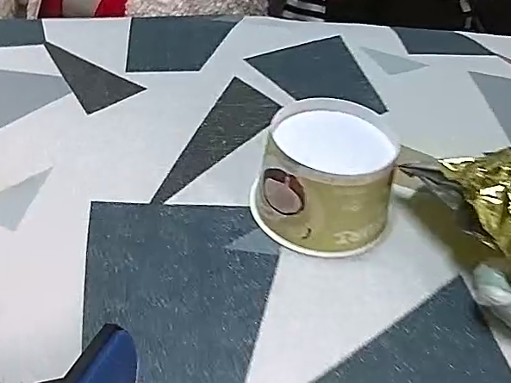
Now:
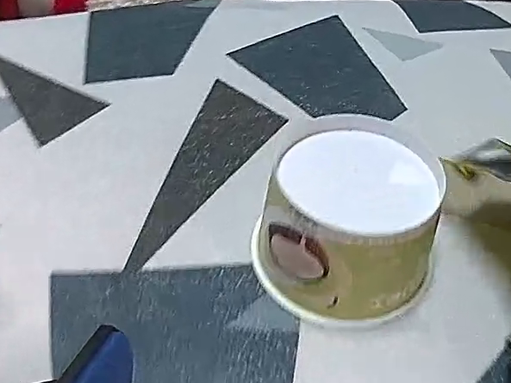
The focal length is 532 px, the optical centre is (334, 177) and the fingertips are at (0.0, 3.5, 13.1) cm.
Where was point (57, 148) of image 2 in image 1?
[101, 117]
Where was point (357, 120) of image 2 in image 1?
[342, 104]
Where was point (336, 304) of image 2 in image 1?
[309, 235]
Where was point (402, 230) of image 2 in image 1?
[365, 173]
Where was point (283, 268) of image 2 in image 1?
[272, 205]
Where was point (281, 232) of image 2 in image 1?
[272, 175]
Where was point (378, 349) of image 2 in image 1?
[341, 275]
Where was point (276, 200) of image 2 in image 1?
[271, 150]
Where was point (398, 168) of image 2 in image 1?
[371, 141]
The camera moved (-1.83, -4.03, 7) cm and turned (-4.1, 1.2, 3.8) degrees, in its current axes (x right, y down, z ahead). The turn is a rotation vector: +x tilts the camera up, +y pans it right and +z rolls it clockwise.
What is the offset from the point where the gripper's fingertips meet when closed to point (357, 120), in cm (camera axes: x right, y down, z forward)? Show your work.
Same point in image 1: (342, 104)
Lens distortion: small
Corrected for the turn = (342, 104) rotated by (4.1, -1.2, -3.8) degrees = (325, 65)
Parallax in y = 65 - 120 = -55 px
Pixels from centre = 65 - 177 = -112 px
Depth = (focal length × move down - pixels from centre × move ahead) / parallax = (532 × (-4.03) - (-112) × 7) / (-55) = (-2143.96 - (-784)) / (-55) = -1359.96 / (-55) = 24.7 cm
Right of the camera = (x - centre x) × depth / focal length = (357 - 334) × 24.7 / 532 = 1.1 cm
Down from the camera = (y - centre y) × depth / focal length = (120 - 177) × 24.7 / 532 = -2.6 cm
From the fingertips = (right, down, depth) - fingertips = (1.1, -2.6, 24.7) - (0.0, 3.5, 13.1) = (1.1, -6.1, 11.6) cm
If I closed now, would that point be between the fingertips? no
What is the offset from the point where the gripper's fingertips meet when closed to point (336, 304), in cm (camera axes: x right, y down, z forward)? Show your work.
Same point in image 1: (309, 235)
Lens distortion: small
Corrected for the turn = (309, 235) rotated by (4.1, -1.2, -3.8) degrees = (301, 199)
Parallax in y = 199 - 304 = -105 px
Pixels from centre = 199 - 177 = 22 px
Depth = (focal length × move down - pixels from centre × move ahead) / parallax = (532 × (-4.03) - 22 × 7) / (-105) = (-2143.96 - 154) / (-105) = -2297.96 / (-105) = 21.9 cm
Right of the camera = (x - centre x) × depth / focal length = (336 - 334) × 21.9 / 532 = 0.1 cm
Down from the camera = (y - centre y) × depth / focal length = (304 - 177) × 21.9 / 532 = 5.2 cm
From the fingertips = (right, down, depth) - fingertips = (0.1, 5.2, 21.9) - (0.0, 3.5, 13.1) = (0.1, 1.7, 8.8) cm
If I closed now, would that point be between the fingertips? no
